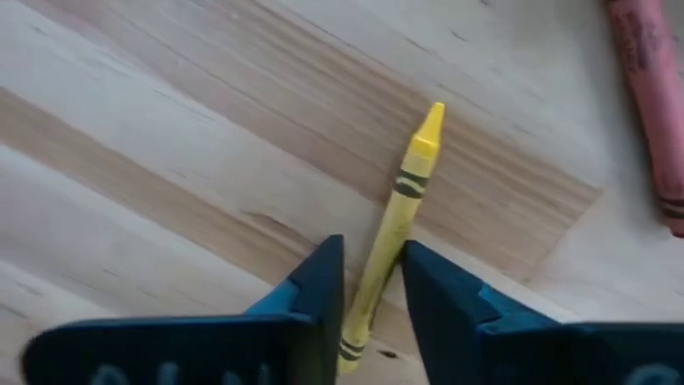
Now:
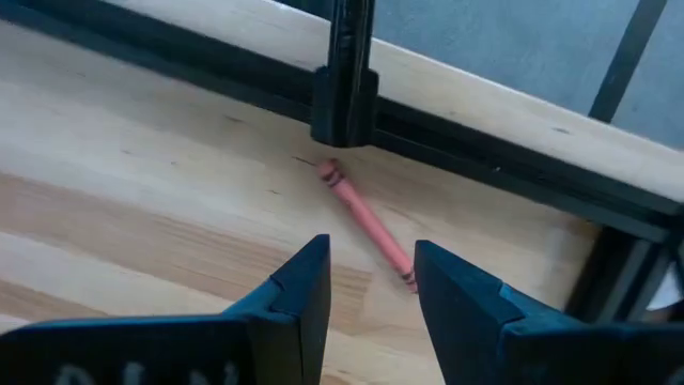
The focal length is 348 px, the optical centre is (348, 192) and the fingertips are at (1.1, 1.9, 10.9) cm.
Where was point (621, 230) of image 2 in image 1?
out of view
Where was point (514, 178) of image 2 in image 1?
out of view
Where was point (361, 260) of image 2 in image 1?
[593, 168]
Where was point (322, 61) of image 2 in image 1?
out of view
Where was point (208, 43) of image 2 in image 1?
out of view
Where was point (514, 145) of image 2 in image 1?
out of view
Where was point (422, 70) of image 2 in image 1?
out of view
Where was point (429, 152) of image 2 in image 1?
out of view
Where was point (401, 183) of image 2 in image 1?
out of view
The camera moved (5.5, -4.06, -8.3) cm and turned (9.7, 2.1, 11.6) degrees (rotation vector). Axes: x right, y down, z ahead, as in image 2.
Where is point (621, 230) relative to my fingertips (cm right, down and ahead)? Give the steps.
Match in image 1: out of view, so can't triangulate
Estimated depth ≈ 15.8 cm
Right of the camera ≈ 12.6 cm
Down from the camera ≈ 1.7 cm
From the fingertips = (right, down, depth) - fingertips = (12.6, 1.7, 15.8) - (1.1, 1.9, 10.9) = (11.5, -0.2, 4.9) cm
Between the fingers? no
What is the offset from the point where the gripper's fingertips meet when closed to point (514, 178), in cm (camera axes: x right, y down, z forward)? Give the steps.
Match in image 1: out of view, so can't triangulate
Estimated depth ≈ 15.0 cm
Right of the camera = (x - centre x) · depth / focal length = (514 - 348) · 15.0 / 348 = 7.2 cm
Down from the camera = (y - centre y) · depth / focal length = (178 - 192) · 15.0 / 348 = -0.6 cm
From the fingertips = (right, down, depth) - fingertips = (7.2, -0.6, 15.0) - (1.1, 1.9, 10.9) = (6.1, -2.5, 4.1) cm
Between the fingers? no
